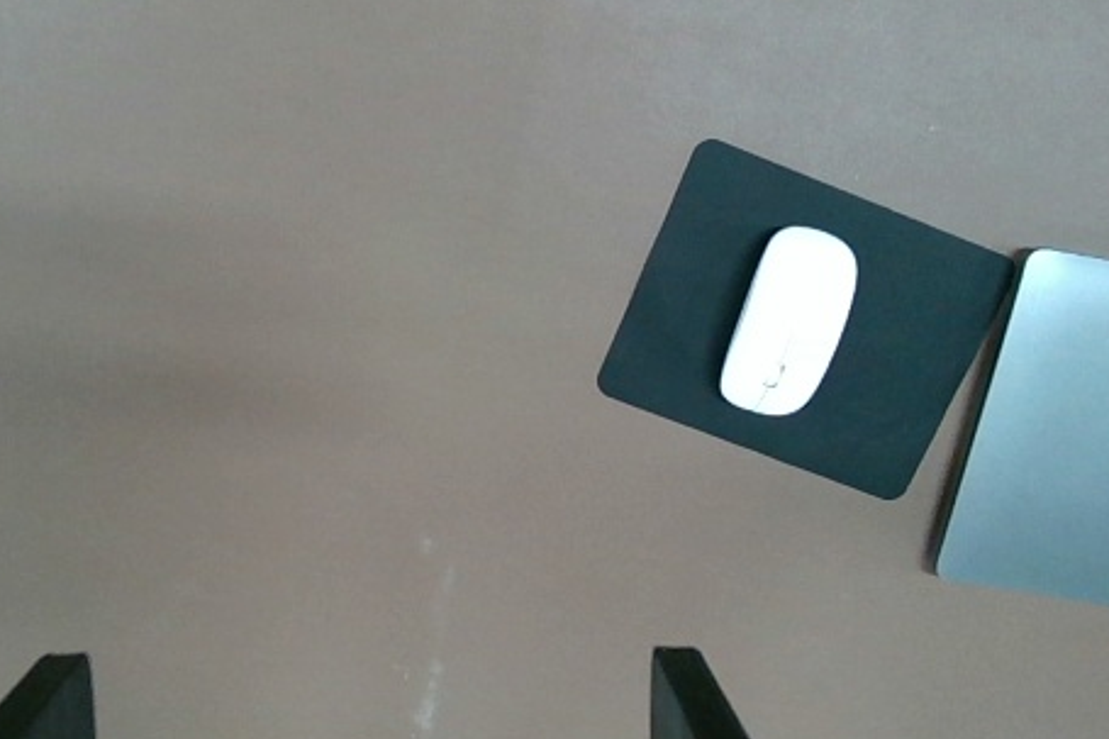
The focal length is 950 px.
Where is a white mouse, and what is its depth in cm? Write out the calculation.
Location: (795, 313)
Endpoints: (761, 412), (822, 232)
Apparent size = √((822 − 761)² + (412 − 232)²) = 190 px
Real size ≈ 11.0 cm
Distance = focal length × real size / apparent size = 950 × 11.0 / 190 = 55.0 cm
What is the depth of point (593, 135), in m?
0.54
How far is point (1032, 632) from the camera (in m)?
0.60
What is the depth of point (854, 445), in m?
0.58
